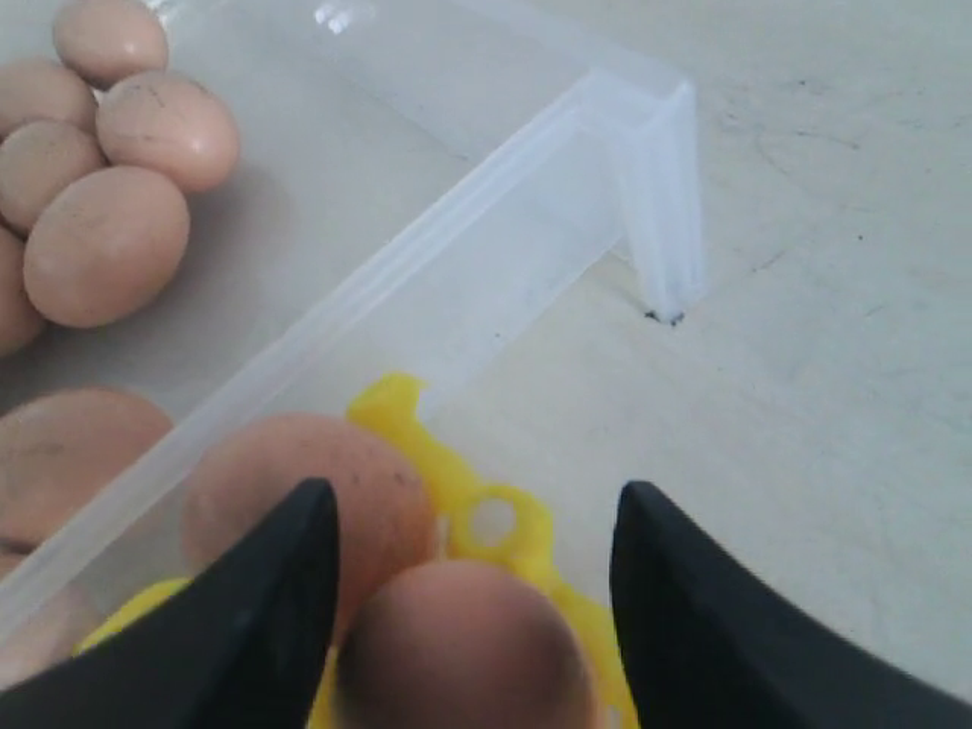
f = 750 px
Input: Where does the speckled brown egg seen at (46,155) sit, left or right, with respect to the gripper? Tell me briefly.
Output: Easy: left.
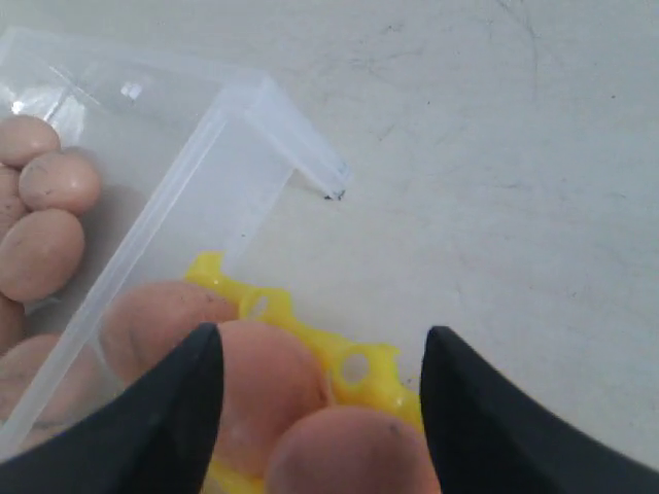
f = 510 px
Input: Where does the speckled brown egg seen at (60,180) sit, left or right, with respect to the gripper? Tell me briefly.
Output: Easy: left.
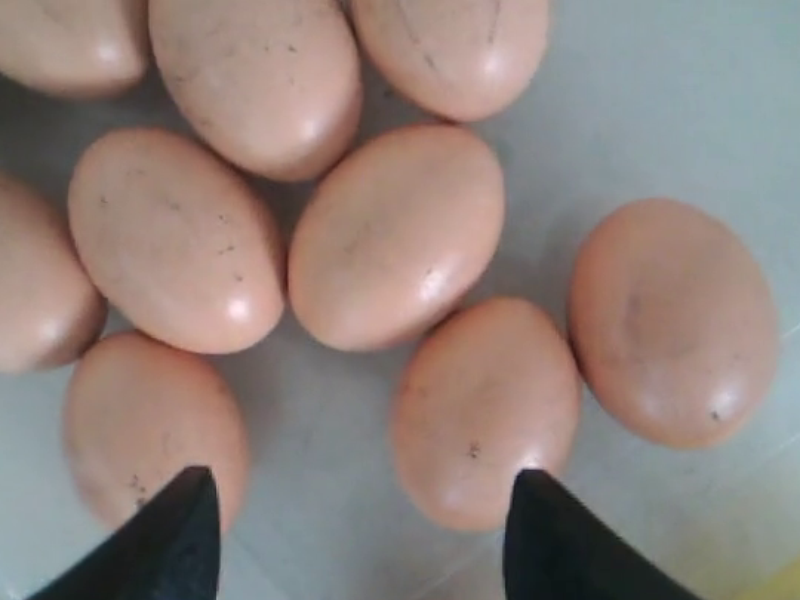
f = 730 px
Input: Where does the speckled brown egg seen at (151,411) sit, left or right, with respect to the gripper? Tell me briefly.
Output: Easy: left.
